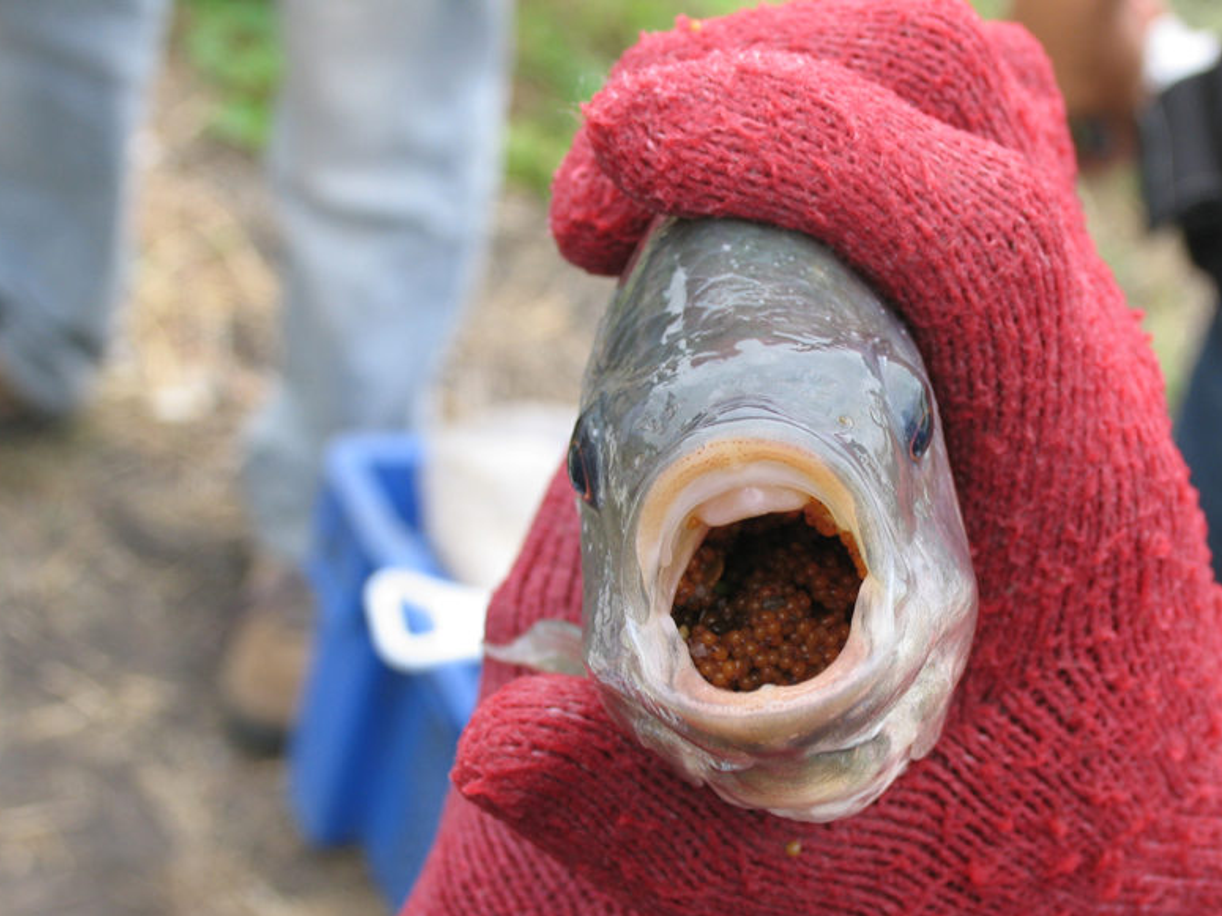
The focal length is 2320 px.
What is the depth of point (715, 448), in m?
0.65
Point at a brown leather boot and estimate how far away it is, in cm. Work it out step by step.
Position in the image: (267, 658)
Edge pixels: (254, 752), (279, 562)
Span in the image = sqrt((279 - 254)^2 + (752 - 562)^2) = 192 px
Physical span ≈ 11.7 cm
Depth = focal length * physical span / span in the image = 2320 * 11.7 / 192 = 141.4 cm
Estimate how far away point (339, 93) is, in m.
1.30
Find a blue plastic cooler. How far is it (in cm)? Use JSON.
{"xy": [418, 732], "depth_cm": 119.4}
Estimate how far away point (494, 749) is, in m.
0.71
